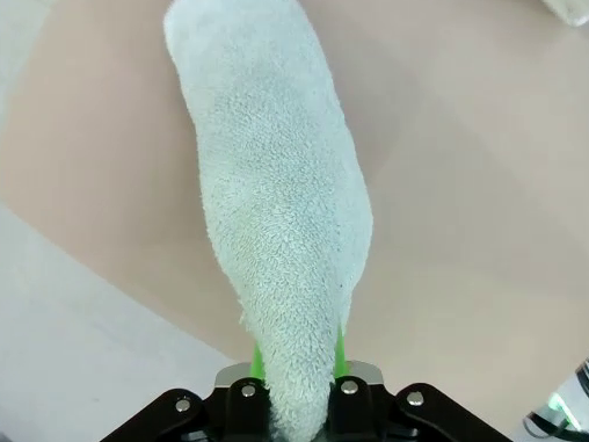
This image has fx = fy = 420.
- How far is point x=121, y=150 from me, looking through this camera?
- The camera is 289 mm from point x=121, y=150.
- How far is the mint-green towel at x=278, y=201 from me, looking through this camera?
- The camera is 139 mm from the mint-green towel at x=278, y=201.
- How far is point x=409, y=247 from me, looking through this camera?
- The camera is 315 mm from point x=409, y=247.
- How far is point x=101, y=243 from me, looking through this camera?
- The camera is 315 mm from point x=101, y=243.
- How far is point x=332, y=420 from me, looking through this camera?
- The camera is 96 mm from point x=332, y=420.
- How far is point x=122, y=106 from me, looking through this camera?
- The camera is 277 mm from point x=122, y=106.
